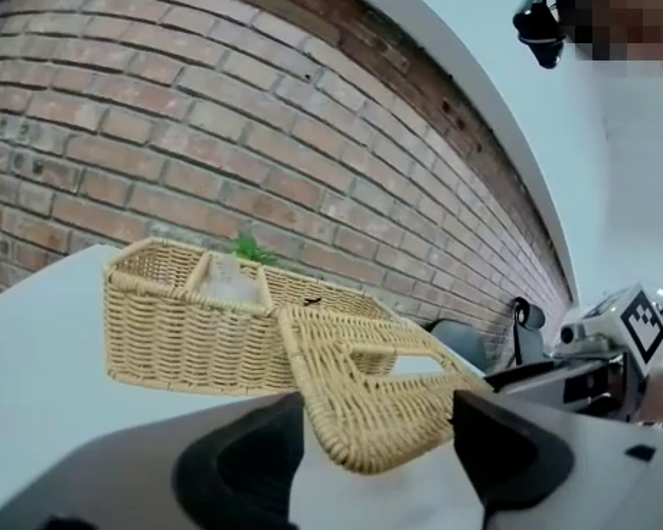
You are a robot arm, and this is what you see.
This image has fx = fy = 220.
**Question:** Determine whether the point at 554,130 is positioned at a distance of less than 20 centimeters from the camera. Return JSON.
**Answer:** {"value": false}

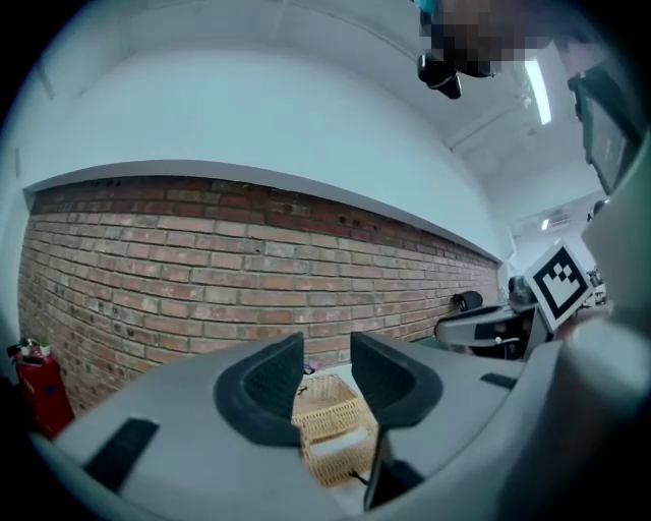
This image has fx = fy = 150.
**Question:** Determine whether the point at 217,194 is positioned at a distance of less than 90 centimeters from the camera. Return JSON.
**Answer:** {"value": true}

